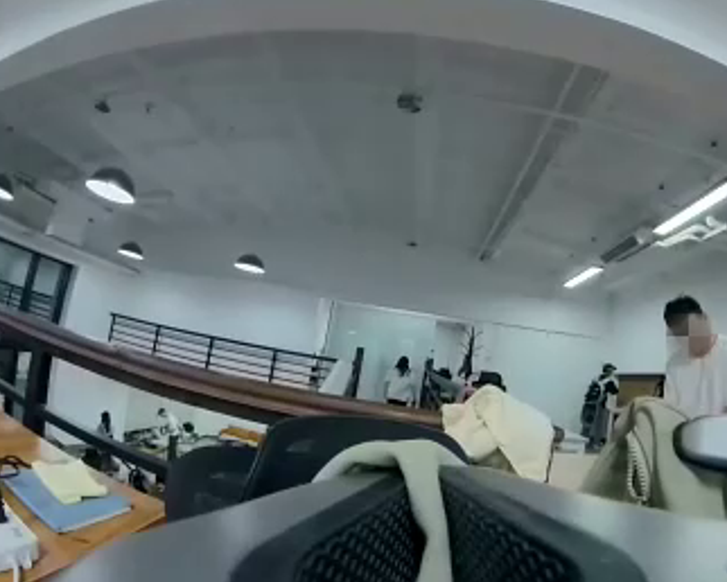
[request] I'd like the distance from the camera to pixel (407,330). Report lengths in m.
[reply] Approximately 5.779 m.
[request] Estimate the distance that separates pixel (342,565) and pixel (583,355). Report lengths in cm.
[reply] Approximately 636.8 cm.
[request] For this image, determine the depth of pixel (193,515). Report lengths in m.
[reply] Approximately 0.382 m.
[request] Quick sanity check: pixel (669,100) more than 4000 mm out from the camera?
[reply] No.
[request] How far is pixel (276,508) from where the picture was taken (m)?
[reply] Approximately 0.076 m.
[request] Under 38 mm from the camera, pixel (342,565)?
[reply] No.
